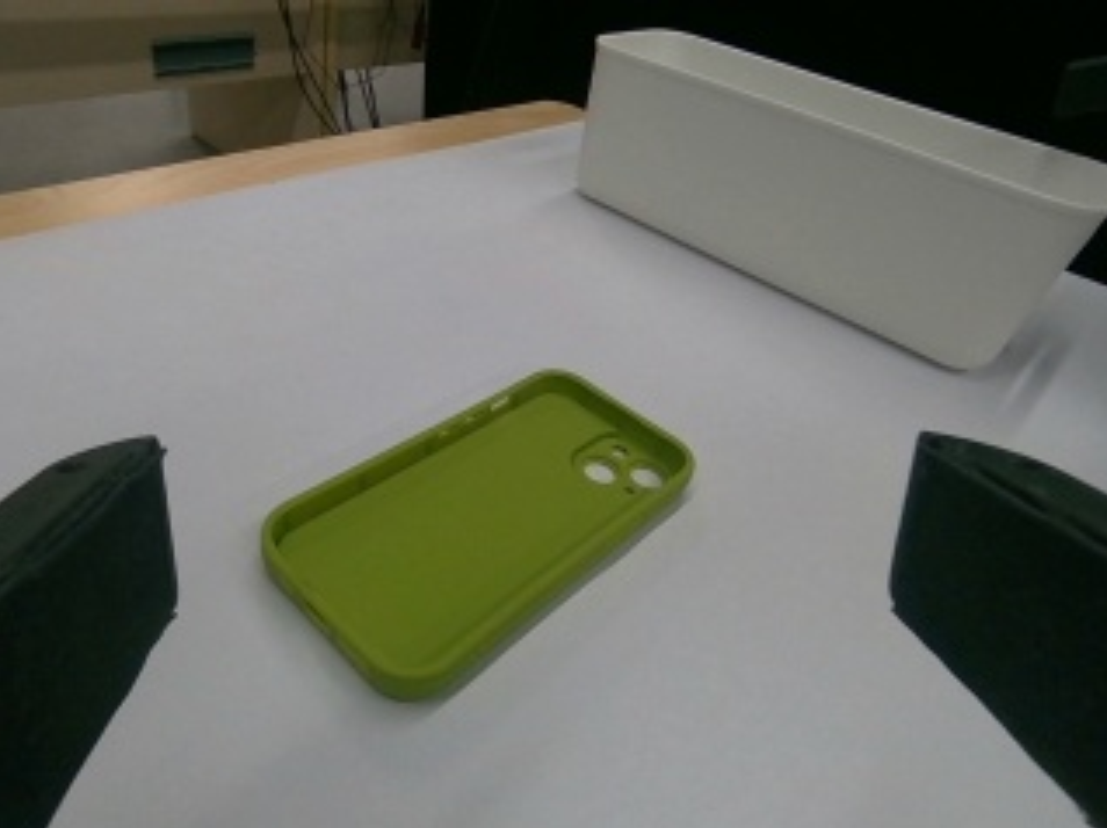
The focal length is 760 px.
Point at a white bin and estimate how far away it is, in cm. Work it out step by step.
Position in the image: (917, 217)
Opposite edges: (587, 128), (1056, 274)
Apparent size = √((1056 - 587)² + (274 - 128)²) = 491 px
True size ≈ 25.3 cm
Distance from the camera = focal length × true size / apparent size = 760 × 25.3 / 491 = 39.2 cm
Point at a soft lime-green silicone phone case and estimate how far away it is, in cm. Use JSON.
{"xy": [429, 551], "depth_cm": 24.2}
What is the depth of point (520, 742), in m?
0.197
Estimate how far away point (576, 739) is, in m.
0.200
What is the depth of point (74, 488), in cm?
7.0
